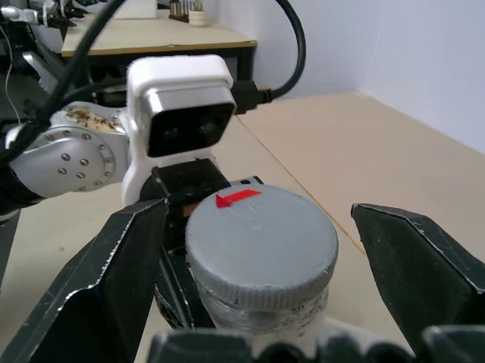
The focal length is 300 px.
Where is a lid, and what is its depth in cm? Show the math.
Location: (261, 245)
Edges: (188, 248), (337, 248)
Span in pixels = 337 − 188 = 149 px
True span ≈ 4.6 cm
Distance = focal length × true span ÷ span in pixels = 300 × 4.6 ÷ 149 = 9.3 cm
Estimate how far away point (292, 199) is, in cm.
10.6
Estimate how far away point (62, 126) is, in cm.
19.7
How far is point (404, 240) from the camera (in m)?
0.076
